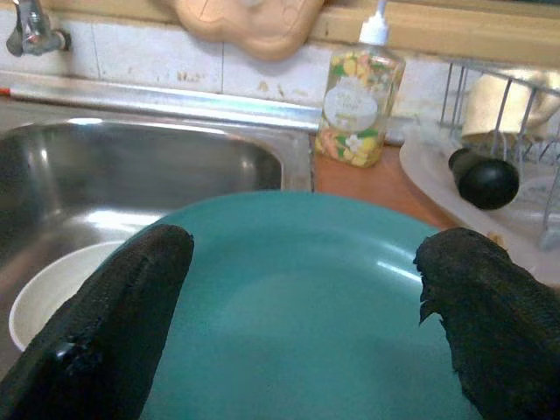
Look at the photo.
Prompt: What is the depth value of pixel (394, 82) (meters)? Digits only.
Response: 0.370

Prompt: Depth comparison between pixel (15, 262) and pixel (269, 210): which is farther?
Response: pixel (15, 262)

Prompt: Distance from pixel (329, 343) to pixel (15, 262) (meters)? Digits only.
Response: 0.418

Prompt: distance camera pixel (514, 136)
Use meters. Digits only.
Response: 0.383

